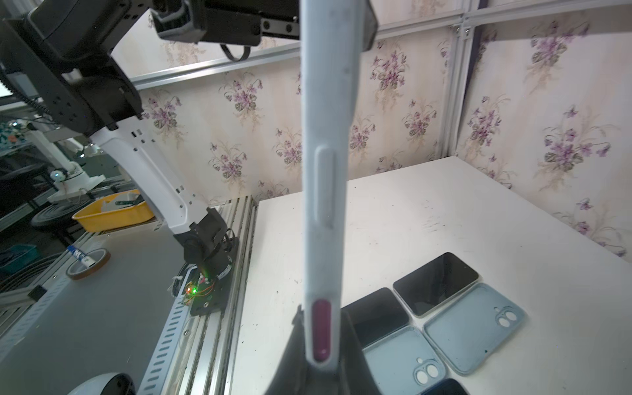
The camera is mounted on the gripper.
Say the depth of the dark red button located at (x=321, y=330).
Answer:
2.5 in
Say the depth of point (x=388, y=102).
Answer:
28.7 in
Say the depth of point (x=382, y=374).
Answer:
12.5 in
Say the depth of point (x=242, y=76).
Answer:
24.5 in
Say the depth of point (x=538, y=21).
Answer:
20.4 in
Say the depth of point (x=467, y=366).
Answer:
12.2 in
